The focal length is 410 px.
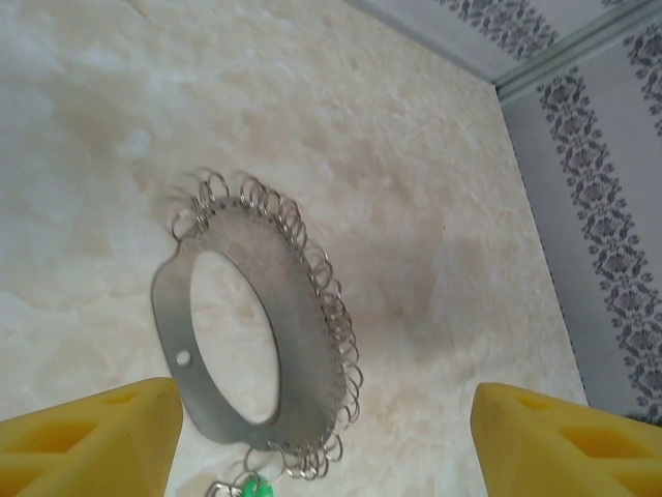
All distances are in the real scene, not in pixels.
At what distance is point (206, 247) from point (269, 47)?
0.643ft

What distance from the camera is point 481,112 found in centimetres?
61.9

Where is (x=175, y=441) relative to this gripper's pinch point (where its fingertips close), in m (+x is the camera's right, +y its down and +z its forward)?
(-0.035, 0.010, 0.000)

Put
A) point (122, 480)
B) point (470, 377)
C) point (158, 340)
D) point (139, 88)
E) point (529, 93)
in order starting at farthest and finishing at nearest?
point (529, 93), point (470, 377), point (139, 88), point (158, 340), point (122, 480)

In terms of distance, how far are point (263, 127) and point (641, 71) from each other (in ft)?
2.08

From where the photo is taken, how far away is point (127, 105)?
0.25 m

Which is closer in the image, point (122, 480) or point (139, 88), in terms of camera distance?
point (122, 480)

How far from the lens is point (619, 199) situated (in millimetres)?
634

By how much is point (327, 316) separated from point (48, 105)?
0.713 ft

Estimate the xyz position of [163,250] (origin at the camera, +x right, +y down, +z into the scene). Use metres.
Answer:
(-0.094, -0.001, 0.239)

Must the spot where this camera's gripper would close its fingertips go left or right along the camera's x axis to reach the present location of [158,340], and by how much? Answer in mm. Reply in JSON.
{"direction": "left", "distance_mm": 92}

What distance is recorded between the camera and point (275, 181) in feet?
1.02

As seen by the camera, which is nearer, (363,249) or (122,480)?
(122,480)

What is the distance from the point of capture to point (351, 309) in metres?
0.33

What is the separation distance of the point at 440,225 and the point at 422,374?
0.17 m

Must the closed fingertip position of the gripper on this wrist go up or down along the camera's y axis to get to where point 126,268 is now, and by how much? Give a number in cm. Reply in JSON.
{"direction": "up", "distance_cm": 2.5}

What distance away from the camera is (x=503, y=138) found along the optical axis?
649mm

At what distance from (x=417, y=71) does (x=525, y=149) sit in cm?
34.0

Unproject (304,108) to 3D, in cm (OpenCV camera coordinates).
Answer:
(-1.7, -12.5, 35.5)

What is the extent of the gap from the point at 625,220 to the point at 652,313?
14.5 cm

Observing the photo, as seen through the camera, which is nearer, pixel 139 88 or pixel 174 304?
pixel 174 304

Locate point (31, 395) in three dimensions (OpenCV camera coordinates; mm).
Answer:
(-131, 64, 181)

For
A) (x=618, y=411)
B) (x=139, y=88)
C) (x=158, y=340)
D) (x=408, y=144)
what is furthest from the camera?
(x=618, y=411)

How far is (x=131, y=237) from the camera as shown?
22.9cm

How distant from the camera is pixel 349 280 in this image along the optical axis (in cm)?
33.3

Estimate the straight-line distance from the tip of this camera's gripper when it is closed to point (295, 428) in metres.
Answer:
0.19

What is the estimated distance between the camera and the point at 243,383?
0.25m
